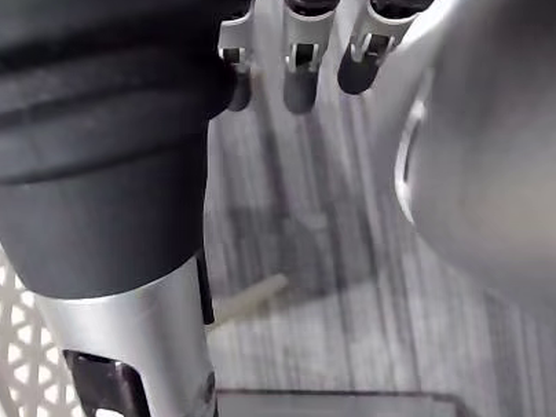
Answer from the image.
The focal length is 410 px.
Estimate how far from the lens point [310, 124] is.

615 millimetres

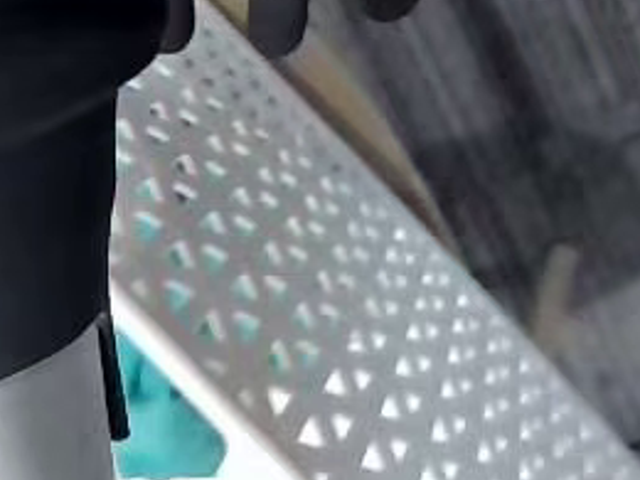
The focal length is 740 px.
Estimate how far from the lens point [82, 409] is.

68 millimetres

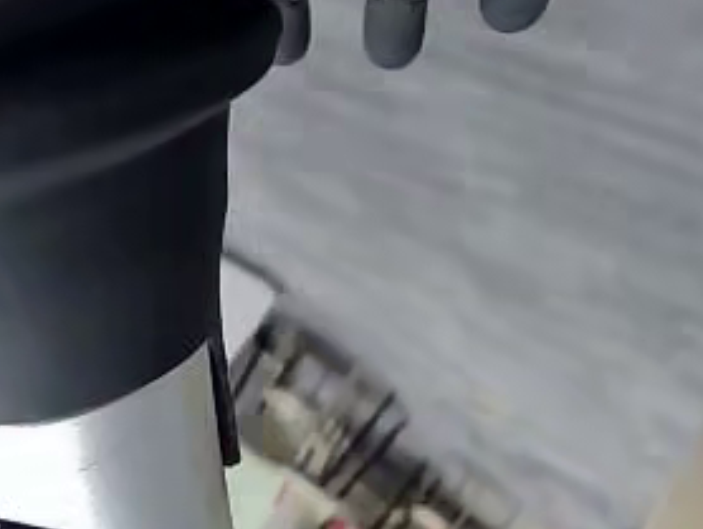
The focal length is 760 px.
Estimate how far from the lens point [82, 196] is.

63 millimetres

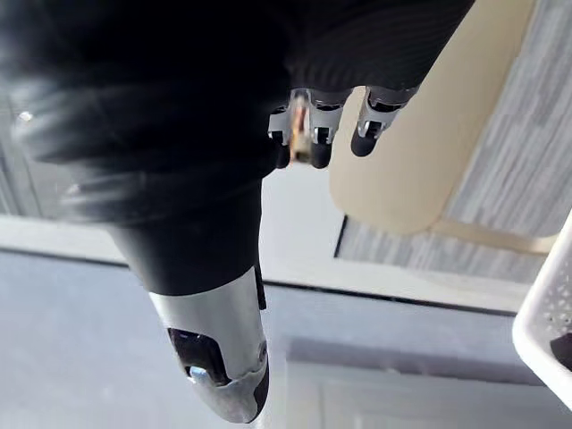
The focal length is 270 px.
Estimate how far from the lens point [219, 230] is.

59 millimetres

